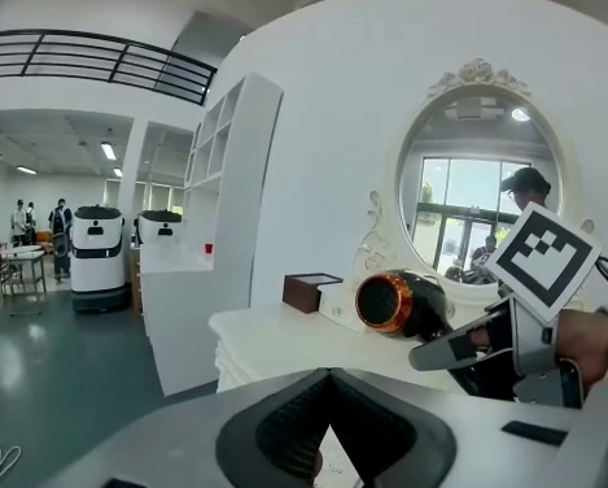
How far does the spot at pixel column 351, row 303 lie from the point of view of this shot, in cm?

Roughly 50.0 cm from the viewpoint.

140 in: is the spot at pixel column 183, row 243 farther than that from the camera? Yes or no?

no

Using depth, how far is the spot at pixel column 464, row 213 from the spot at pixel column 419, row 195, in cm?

Roughly 14.2 cm.

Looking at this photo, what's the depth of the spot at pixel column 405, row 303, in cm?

Looks like 15.2 cm.

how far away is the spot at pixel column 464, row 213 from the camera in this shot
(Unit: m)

It's 0.430 m away.

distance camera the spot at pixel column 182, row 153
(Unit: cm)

Its depth is about 333.4 cm.

